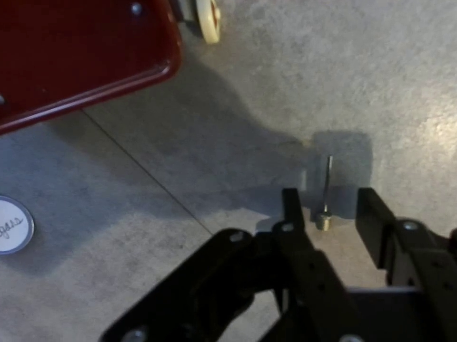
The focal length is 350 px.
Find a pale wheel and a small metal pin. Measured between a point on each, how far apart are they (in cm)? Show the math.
Pale wheel: at (212, 37), depth: about 13.6 cm
Small metal pin: at (324, 216), depth: about 17.7 cm
Difference in the image plane: about 9.1 cm
Depth difference = 17.7 - 13.6 = 4.1 cm
Distance = sqrt(difference in the image plane^2 + depth difference^2) = sqrt(9.1^2 + 4.1^2) = 10.0 cm
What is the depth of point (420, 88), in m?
0.157
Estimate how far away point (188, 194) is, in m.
0.178
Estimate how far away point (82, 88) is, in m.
0.134
